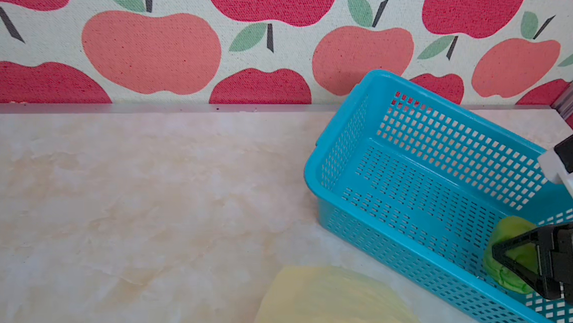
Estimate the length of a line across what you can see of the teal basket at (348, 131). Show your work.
True span ≈ 25.3 cm
Edges: (436, 296), (530, 141)
Apparent span = √((530 - 436)² + (296 - 141)²) = 181 px
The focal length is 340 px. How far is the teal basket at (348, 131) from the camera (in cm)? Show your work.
Depth = focal length · true span / apparent span = 340 · 25.3 / 181 = 47.5 cm
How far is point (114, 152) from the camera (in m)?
0.470
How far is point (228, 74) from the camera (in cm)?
55.6
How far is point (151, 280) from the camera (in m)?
0.382
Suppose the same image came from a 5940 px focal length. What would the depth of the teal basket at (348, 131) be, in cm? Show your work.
Depth = focal length · true span / apparent span = 5940 · 25.3 / 181 = 830.3 cm
